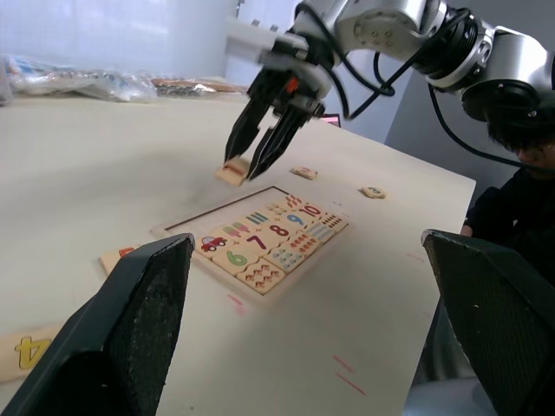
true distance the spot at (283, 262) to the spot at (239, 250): 4.0cm
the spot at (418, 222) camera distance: 47.3cm
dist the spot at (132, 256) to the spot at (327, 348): 19.3cm
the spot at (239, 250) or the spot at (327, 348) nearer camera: the spot at (327, 348)
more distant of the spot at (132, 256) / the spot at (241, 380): the spot at (241, 380)
